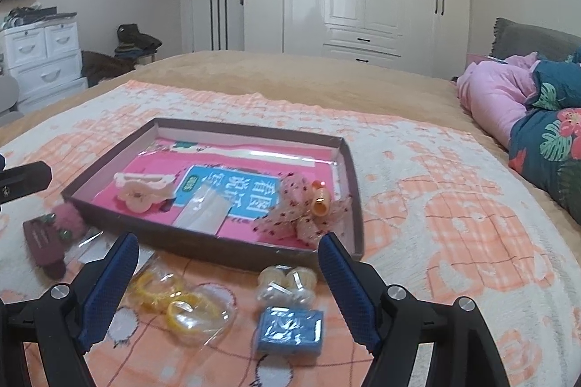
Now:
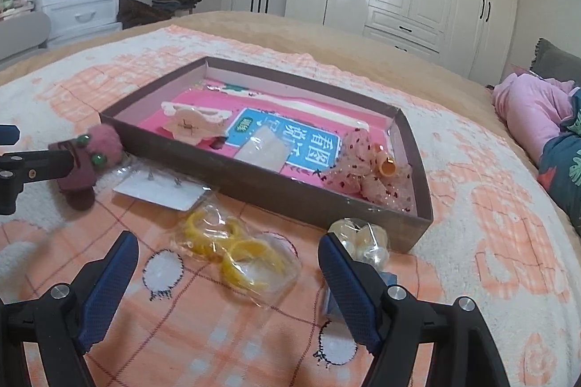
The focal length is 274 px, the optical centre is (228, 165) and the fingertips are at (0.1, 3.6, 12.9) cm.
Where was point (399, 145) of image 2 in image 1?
[343, 176]
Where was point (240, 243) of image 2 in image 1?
[179, 298]
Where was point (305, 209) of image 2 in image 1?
[242, 259]
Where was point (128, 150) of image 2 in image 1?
[89, 222]
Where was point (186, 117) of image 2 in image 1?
[134, 187]
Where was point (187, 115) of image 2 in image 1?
[135, 186]
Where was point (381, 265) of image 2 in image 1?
[307, 304]
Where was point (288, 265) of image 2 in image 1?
[222, 311]
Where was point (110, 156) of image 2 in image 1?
[73, 230]
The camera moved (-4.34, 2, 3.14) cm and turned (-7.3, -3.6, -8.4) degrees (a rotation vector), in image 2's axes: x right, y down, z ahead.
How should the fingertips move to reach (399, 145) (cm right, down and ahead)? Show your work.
Same point in image 1: (343, 176)
Lens distortion: too large to triangulate
Depth ≈ 28.7 cm
Right of the camera ≈ 21.0 cm
Down from the camera ≈ -2.4 cm
From the fingertips = (right, down, depth) - fingertips = (21.0, -2.4, 28.7) - (0.1, 3.6, 12.9) = (20.9, -6.0, 15.8) cm
Between the fingers? no
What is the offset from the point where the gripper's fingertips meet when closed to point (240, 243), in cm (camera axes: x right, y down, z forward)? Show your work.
Same point in image 1: (179, 298)
Lens distortion: too large to triangulate
Depth ≈ 15.8 cm
Right of the camera ≈ 0.7 cm
Down from the camera ≈ 4.7 cm
From the fingertips = (right, down, depth) - fingertips = (0.7, 4.7, 15.8) - (0.1, 3.6, 12.9) = (0.6, 1.1, 2.9) cm
Between the fingers? no
